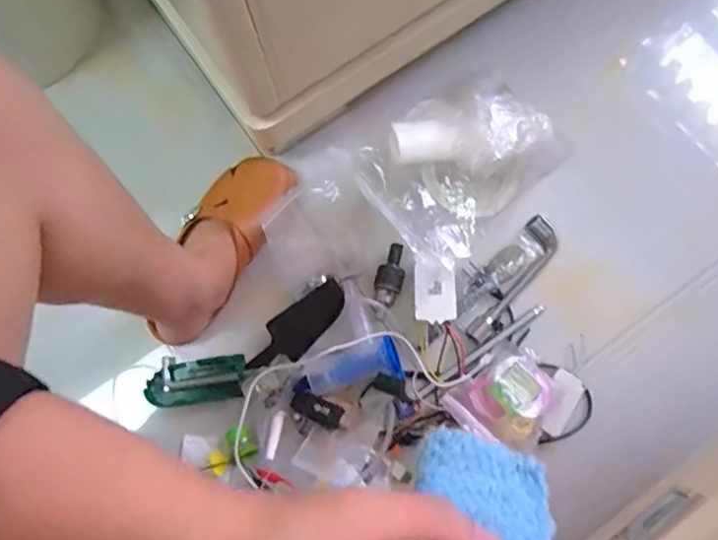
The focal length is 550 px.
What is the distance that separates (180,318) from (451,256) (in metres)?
0.301

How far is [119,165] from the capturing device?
925 mm

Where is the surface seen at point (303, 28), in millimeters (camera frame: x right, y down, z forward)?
(-51, -222, 503)

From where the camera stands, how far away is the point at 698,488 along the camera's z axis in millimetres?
406

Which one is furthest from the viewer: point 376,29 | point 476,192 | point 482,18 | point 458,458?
point 482,18

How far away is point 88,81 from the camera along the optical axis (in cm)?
77.6

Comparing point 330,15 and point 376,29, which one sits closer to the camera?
point 330,15

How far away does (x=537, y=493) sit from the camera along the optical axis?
0.243 metres

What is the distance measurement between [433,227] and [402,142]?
0.102m

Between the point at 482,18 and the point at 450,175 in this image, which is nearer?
the point at 450,175

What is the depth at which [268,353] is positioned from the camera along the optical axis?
24.52 inches

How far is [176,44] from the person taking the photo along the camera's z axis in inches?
31.14

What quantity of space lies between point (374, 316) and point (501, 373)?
0.155 m

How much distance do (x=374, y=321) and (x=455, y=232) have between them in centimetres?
13.7

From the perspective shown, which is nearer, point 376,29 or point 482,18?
point 376,29

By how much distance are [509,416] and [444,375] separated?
93 millimetres

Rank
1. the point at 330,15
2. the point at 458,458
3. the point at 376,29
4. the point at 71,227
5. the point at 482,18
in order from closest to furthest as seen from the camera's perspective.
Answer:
the point at 458,458 < the point at 71,227 < the point at 330,15 < the point at 376,29 < the point at 482,18

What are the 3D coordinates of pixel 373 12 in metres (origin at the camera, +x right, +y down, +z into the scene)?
(0.015, -0.253, 0.539)

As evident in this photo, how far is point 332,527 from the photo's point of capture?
0.605 feet

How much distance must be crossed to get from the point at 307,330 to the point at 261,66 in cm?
28.5

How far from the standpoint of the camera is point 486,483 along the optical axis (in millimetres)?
232

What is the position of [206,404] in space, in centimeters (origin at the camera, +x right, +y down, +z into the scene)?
(-17.5, 15.5, 63.0)

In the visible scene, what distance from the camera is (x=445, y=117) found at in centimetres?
63.0
